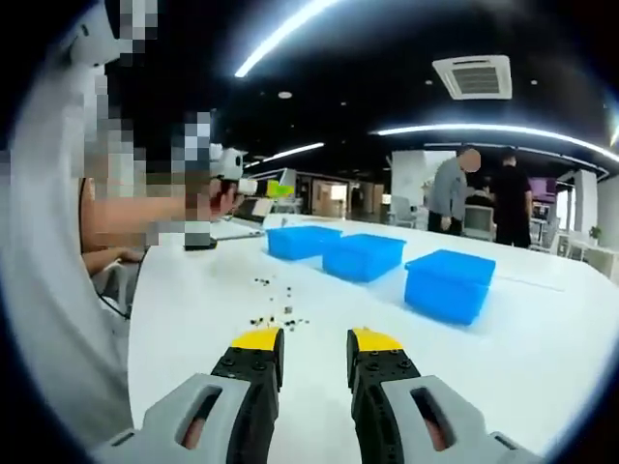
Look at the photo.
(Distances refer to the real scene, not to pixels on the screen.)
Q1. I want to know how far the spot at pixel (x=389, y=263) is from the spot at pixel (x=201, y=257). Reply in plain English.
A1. The estimated distance from the spot at pixel (x=201, y=257) to the spot at pixel (x=389, y=263) is 40.9 centimetres.

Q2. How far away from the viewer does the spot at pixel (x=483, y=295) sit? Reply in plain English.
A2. Along the camera's viewing axis, the spot at pixel (x=483, y=295) is 16.9 centimetres out.

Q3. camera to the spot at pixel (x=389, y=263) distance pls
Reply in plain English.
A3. The range from the camera to the spot at pixel (x=389, y=263) is 37.9 centimetres.

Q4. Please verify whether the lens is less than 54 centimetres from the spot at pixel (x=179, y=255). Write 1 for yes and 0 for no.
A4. 1

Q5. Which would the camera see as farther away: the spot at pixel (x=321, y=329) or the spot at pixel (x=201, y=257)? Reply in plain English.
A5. Given the spot at pixel (x=321, y=329) and the spot at pixel (x=201, y=257), the farther one from the lens is the spot at pixel (x=201, y=257).

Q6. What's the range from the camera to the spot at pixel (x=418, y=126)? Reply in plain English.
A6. The camera sees the spot at pixel (x=418, y=126) at a depth of 300.6 centimetres.

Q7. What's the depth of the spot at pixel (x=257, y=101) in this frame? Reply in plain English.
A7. The spot at pixel (x=257, y=101) is at a depth of 290.7 centimetres.

